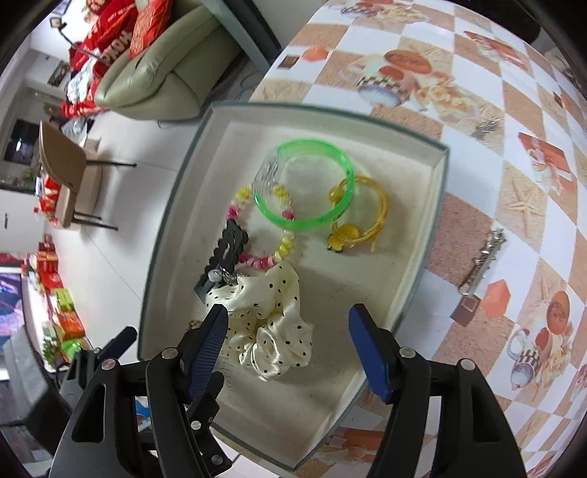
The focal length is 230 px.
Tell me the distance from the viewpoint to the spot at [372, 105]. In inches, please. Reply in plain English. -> The spot at [372, 105] sits 6.4 in from the camera.
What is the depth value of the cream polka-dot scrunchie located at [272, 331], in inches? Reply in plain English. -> Relative to the camera, the cream polka-dot scrunchie located at [272, 331] sits at a depth of 5.4 in.
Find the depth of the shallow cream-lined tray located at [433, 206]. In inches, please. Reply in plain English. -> The shallow cream-lined tray located at [433, 206] lies at roughly 4.9 in from the camera.
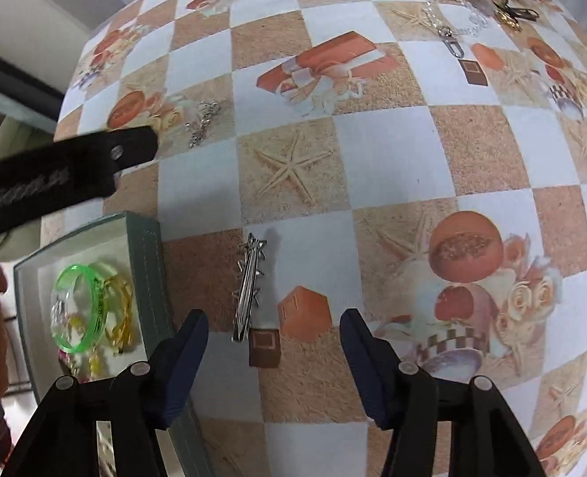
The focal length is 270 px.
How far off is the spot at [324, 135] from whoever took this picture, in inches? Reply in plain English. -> The distance between the lens and the spot at [324, 135] is 6.4 in.
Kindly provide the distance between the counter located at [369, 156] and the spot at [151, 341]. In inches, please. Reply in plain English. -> The distance of the counter located at [369, 156] from the spot at [151, 341] is about 6.8 in.
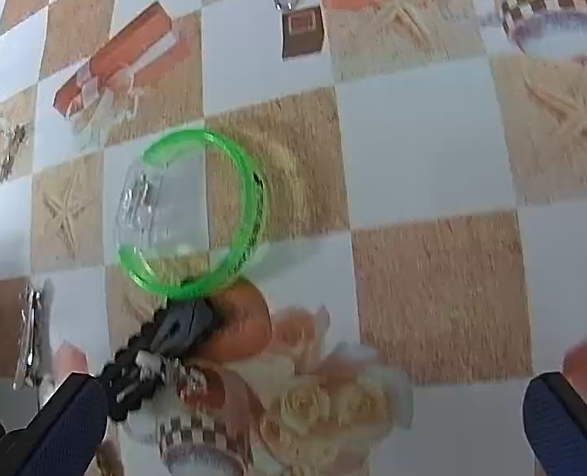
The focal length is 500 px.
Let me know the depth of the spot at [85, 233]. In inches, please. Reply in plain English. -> By my estimate, the spot at [85, 233] is 10.1 in from the camera.
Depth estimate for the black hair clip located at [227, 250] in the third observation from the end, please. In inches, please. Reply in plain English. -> The distance between the lens and the black hair clip located at [227, 250] in the third observation from the end is 7.1 in.
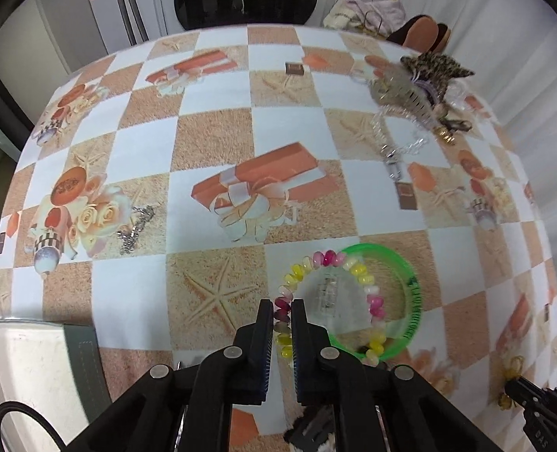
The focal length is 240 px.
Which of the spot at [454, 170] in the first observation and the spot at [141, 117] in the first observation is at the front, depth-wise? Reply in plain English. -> When the spot at [454, 170] in the first observation and the spot at [141, 117] in the first observation are compared by distance to the camera, the closer is the spot at [454, 170] in the first observation.
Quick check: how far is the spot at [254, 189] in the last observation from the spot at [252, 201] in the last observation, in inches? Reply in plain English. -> The 3D distance between the spot at [254, 189] in the last observation and the spot at [252, 201] in the last observation comes to 0.4 in.
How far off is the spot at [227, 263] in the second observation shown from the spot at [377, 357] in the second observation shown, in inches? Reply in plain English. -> The straight-line distance between the spot at [377, 357] in the second observation shown and the spot at [227, 263] in the second observation shown is 4.4 in.
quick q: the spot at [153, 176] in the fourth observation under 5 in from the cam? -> No.
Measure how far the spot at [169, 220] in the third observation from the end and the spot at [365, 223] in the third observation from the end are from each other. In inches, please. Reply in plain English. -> The distance separating the spot at [169, 220] in the third observation from the end and the spot at [365, 223] in the third observation from the end is roughly 5.2 in.
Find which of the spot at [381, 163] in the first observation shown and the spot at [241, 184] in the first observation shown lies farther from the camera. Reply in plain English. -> Measured from the camera, the farther of the spot at [381, 163] in the first observation shown and the spot at [241, 184] in the first observation shown is the spot at [241, 184] in the first observation shown.
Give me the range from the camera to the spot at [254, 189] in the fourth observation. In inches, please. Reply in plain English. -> Along the camera's viewing axis, the spot at [254, 189] in the fourth observation is 6.4 in out.
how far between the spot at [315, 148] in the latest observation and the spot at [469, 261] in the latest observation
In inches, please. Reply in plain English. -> The direct distance between the spot at [315, 148] in the latest observation and the spot at [469, 261] in the latest observation works out to 6.5 in.
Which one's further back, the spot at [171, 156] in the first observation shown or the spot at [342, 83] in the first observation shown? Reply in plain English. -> Between the spot at [171, 156] in the first observation shown and the spot at [342, 83] in the first observation shown, the object deeper in the scene is the spot at [171, 156] in the first observation shown.
